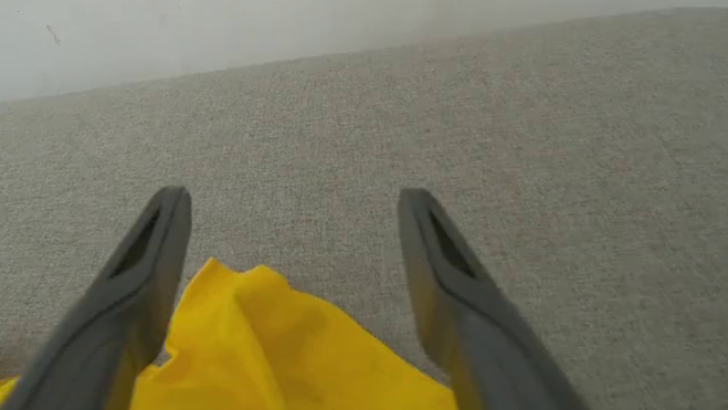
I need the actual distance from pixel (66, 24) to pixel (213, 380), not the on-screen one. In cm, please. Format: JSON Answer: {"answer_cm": 40.6}
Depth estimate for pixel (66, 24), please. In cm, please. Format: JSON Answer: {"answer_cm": 43.7}
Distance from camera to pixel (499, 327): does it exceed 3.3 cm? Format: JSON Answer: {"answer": true}
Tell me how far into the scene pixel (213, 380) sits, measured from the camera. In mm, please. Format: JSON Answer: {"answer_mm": 164}
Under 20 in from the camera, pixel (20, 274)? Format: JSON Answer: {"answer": true}
